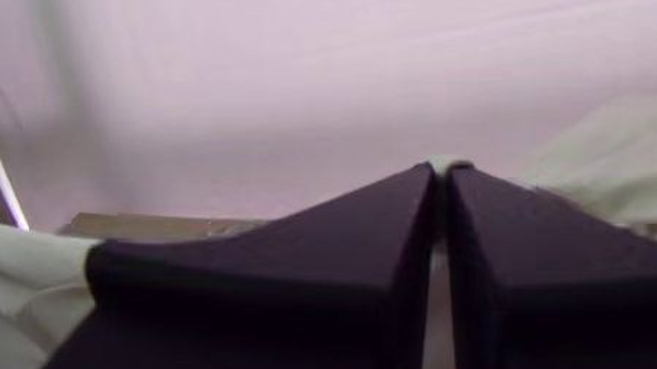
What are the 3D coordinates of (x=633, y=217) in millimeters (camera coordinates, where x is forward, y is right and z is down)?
(327, 223, 36)

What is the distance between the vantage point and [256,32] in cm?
64.4

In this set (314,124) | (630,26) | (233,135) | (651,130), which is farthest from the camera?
(233,135)

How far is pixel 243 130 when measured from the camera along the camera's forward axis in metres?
0.732

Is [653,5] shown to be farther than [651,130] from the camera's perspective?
Yes

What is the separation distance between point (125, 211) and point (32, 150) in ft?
0.975

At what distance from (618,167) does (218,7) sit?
0.536 meters

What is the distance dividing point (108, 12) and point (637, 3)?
76.9 cm

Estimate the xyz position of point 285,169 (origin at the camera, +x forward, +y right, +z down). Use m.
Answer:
(0.739, -0.063, -0.021)

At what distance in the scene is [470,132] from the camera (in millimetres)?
609

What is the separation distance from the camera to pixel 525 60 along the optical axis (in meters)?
0.539

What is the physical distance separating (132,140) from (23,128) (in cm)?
37.6

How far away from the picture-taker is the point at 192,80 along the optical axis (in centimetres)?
72.4

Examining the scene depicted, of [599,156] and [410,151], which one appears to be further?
[410,151]

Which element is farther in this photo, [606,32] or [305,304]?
[606,32]

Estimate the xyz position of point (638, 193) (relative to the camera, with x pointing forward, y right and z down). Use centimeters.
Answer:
(32.5, 22.8, 1.9)

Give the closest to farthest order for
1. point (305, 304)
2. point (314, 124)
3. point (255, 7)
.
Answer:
point (305, 304) < point (255, 7) < point (314, 124)

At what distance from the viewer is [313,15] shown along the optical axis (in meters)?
0.603

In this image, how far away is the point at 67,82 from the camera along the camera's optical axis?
33.18 inches

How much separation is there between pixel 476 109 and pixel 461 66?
2.33 inches

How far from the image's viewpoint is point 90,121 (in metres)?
0.863

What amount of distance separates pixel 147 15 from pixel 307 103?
288 mm

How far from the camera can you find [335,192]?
28.70 inches
